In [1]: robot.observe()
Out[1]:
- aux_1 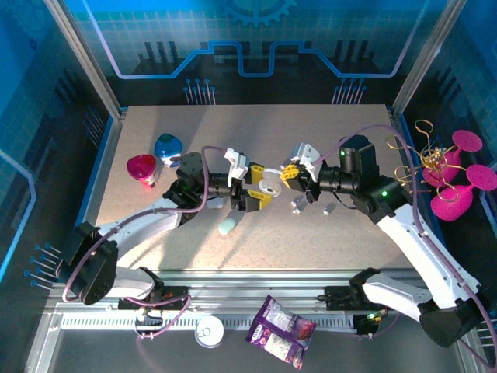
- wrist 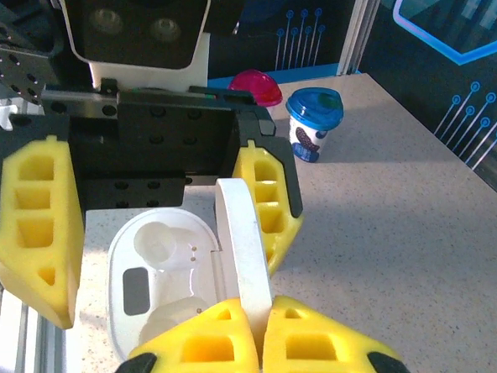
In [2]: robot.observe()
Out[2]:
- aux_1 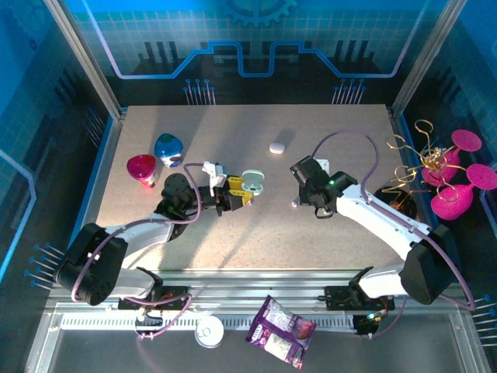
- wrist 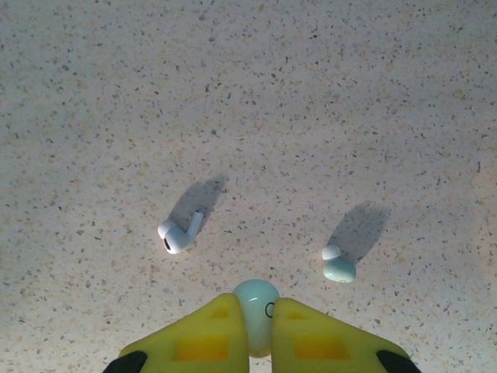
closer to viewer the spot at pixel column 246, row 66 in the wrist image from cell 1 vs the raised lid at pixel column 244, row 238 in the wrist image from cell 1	raised lid at pixel column 244, row 238 in the wrist image from cell 1
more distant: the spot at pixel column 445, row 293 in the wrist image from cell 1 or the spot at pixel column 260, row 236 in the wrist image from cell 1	spot at pixel column 445, row 293 in the wrist image from cell 1
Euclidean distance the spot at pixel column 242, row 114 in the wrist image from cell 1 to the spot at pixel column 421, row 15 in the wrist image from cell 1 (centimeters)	70
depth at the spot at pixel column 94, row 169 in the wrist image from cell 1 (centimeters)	16
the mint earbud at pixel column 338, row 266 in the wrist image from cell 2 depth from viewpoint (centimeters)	21
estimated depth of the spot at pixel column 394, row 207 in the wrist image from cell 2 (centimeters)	23
